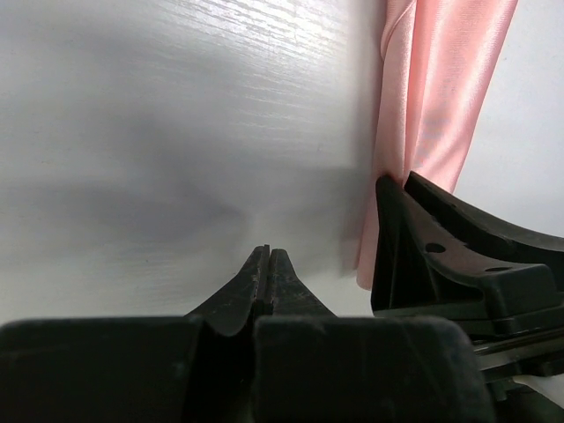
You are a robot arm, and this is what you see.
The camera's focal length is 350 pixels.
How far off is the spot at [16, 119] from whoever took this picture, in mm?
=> 108
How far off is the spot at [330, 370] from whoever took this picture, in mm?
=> 31
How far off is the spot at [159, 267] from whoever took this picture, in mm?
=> 163
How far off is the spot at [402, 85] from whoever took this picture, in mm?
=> 174
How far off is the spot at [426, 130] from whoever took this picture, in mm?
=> 208
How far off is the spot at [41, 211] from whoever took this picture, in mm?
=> 125
